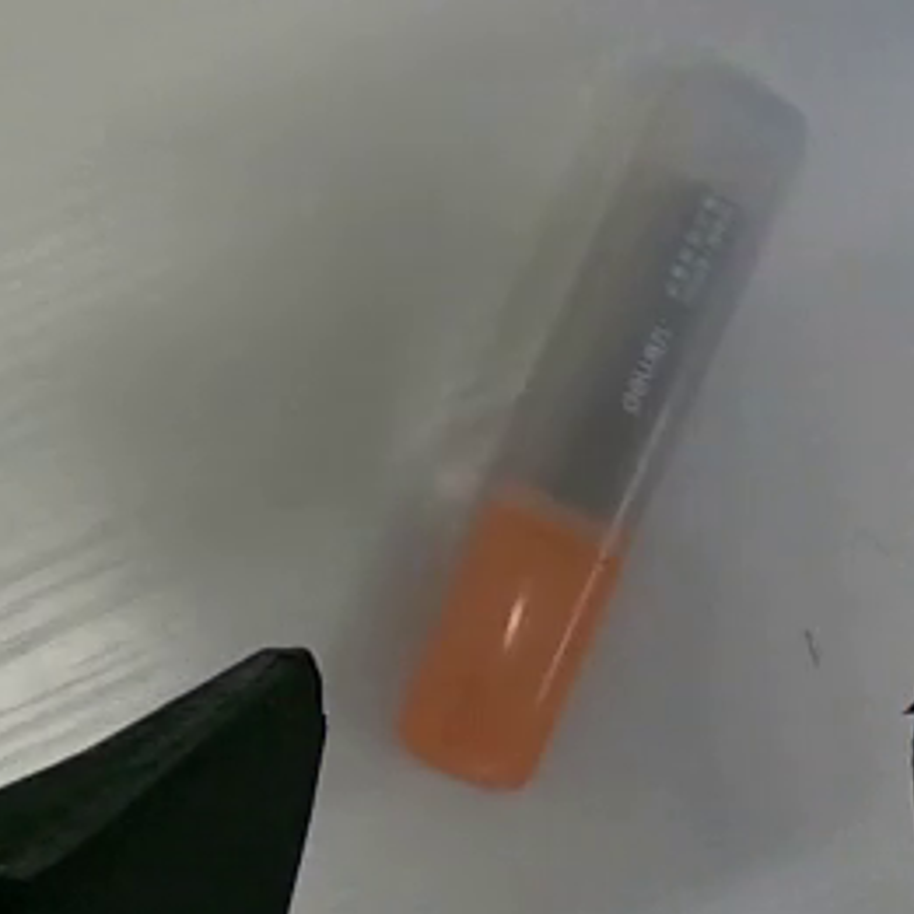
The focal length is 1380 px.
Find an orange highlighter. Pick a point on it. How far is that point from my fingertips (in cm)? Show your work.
Where the fingertips would meet: at (609, 695), depth: about 14.9 cm
Orange highlighter: at (691, 211), depth: about 22.8 cm
Ahead = object depth - fingertip depth = 22.8 - 14.9 = 7.9 cm
Right of the fingertips: about 1.0 cm
Down from the fingertips: about -7.1 cm
Straight-line distance = sqrt(ahead^2 + right^2 + down^2) = sqrt(7.9^2 + 1.0^2 + (-7.1)^2) = 10.7 cm
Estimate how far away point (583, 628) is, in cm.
21.9
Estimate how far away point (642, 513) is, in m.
0.230
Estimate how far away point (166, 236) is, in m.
0.210
